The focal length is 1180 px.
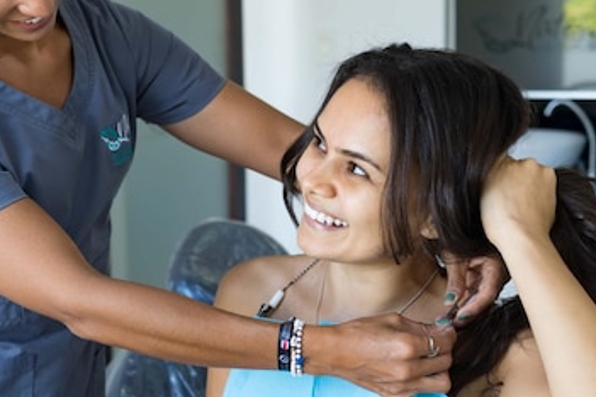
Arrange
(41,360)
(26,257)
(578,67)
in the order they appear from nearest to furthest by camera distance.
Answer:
1. (26,257)
2. (41,360)
3. (578,67)

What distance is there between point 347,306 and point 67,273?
43 cm

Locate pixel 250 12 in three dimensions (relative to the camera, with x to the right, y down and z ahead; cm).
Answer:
(-17, -65, 411)

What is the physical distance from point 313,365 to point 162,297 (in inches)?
6.0

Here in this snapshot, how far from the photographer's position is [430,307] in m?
1.40

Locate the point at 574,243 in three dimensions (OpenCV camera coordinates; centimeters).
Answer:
(29, 5, 128)

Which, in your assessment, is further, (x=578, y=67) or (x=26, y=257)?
(x=578, y=67)

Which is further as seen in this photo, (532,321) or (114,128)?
(114,128)

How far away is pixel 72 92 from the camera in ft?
4.26

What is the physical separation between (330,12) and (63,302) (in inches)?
120

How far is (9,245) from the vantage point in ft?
3.58

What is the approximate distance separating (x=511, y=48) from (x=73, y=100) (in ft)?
9.71

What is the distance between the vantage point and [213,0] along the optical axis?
153 inches

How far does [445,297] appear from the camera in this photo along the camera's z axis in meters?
1.30

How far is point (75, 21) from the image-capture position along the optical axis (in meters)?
1.34

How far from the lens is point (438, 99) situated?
1.23 m

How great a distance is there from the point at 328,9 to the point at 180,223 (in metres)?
0.95

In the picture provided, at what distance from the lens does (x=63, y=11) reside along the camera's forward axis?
1.34 m

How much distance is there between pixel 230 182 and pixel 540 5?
120 cm

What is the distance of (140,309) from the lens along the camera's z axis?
3.56 feet

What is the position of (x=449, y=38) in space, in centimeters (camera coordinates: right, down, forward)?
(50, -53, 396)

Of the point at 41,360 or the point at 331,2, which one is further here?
the point at 331,2

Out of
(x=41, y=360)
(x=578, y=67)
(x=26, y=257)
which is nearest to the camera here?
(x=26, y=257)
